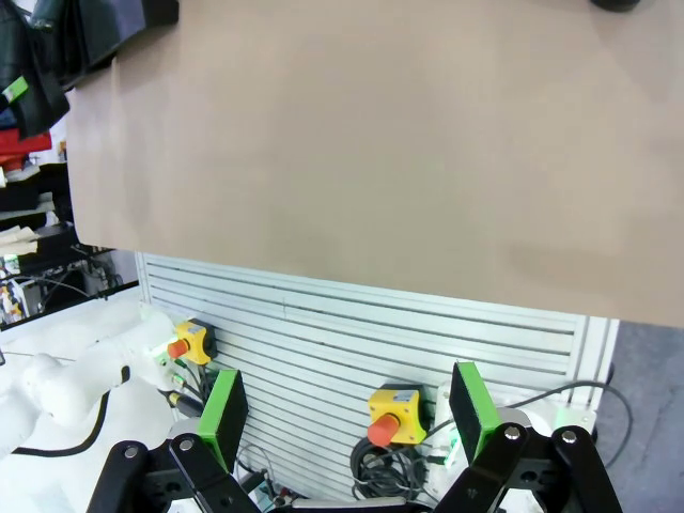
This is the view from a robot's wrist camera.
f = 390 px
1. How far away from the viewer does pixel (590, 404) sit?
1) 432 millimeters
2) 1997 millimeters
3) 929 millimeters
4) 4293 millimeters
1)
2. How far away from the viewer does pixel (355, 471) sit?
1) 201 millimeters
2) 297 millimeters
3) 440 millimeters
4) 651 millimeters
4)
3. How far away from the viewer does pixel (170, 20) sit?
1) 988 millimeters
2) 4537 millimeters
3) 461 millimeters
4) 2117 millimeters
3)
